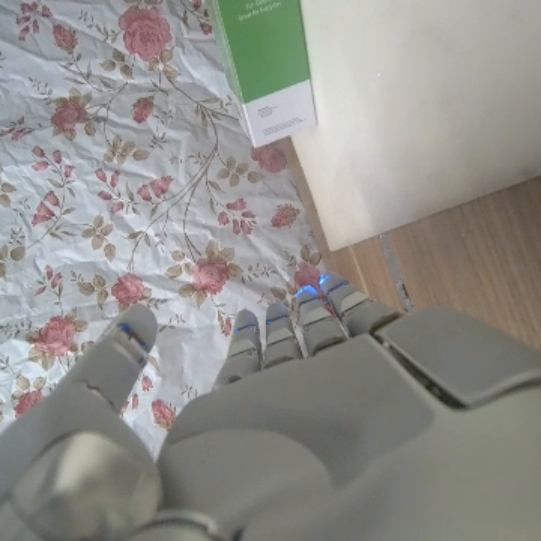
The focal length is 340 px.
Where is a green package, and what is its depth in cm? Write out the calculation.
Location: (268, 60)
Opposite edges: (233, 74), (306, 51)
Size in pixels = √((306 - 233)² + (74 - 51)²) = 77 px
Actual size ≈ 6.3 cm
Distance = focal length · actual size / size in pixels = 340 · 6.3 / 77 = 27.8 cm
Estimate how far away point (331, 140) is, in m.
0.29
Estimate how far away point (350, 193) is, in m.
0.29
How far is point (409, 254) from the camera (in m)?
0.23
